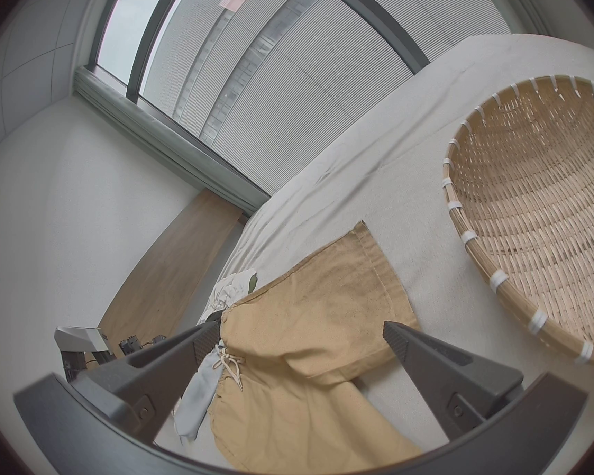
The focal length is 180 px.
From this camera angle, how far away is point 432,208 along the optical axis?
0.210 metres

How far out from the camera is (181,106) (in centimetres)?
103.2

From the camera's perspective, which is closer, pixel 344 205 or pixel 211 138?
pixel 344 205

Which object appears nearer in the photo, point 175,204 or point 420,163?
point 420,163

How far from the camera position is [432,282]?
16.1 centimetres

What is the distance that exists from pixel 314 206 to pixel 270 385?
0.469 meters

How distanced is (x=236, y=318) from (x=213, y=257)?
2.875ft

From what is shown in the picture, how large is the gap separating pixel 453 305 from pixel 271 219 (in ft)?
2.640

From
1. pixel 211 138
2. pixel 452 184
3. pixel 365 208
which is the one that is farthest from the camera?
pixel 211 138

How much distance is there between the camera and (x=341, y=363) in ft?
0.526

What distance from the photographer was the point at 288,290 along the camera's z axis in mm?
391

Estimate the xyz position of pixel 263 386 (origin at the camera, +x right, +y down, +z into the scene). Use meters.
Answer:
(-0.058, 0.256, 0.251)

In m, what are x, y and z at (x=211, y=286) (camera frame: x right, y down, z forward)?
(-0.566, 0.326, 1.098)

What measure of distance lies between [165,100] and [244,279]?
61.19 inches

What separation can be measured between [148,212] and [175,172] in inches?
17.70

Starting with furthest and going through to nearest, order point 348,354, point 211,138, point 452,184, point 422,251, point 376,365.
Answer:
point 211,138 > point 422,251 > point 348,354 > point 376,365 > point 452,184

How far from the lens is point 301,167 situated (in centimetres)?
120.7

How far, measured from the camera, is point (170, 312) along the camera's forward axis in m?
0.846

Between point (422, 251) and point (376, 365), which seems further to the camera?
point (422, 251)

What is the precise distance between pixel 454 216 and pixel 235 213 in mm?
1498

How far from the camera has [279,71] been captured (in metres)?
0.807

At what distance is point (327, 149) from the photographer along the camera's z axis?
2.948 ft

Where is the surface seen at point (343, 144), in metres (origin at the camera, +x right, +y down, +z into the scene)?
(0.204, -0.413, 0.727)
